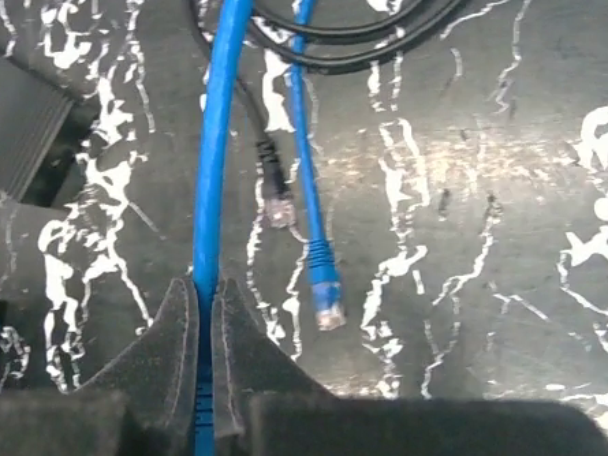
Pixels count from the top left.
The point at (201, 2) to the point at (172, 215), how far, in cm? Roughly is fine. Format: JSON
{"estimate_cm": 12}

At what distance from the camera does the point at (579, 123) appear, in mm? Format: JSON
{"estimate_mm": 288}

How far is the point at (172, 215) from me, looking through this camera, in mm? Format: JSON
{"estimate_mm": 322}

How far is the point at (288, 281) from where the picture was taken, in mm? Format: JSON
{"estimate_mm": 310}

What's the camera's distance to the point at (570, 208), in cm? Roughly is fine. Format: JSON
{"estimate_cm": 29}

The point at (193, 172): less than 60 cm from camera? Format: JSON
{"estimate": true}

